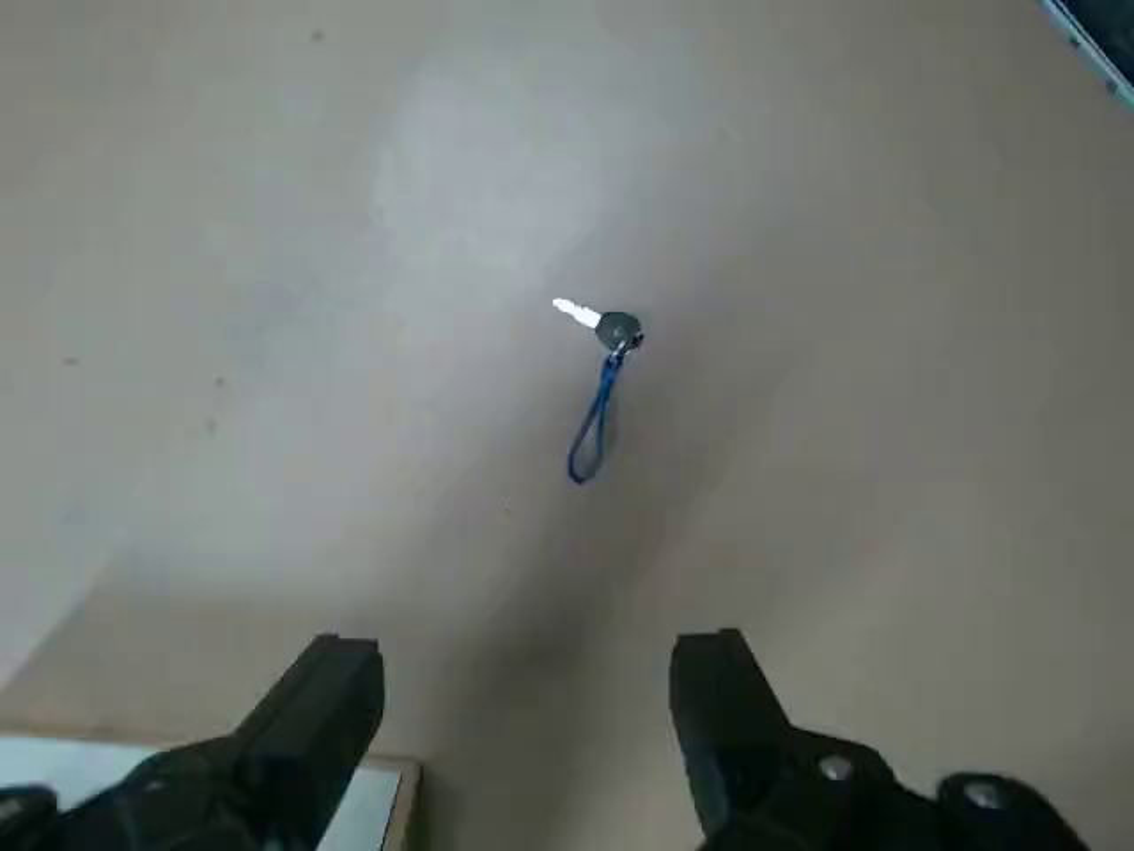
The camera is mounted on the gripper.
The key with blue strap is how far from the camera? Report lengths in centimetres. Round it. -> I'd estimate 48 centimeters.
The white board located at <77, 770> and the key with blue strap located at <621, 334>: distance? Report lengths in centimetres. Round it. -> I'd say 50 centimeters.
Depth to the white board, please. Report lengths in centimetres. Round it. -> Somewhere near 49 centimeters.
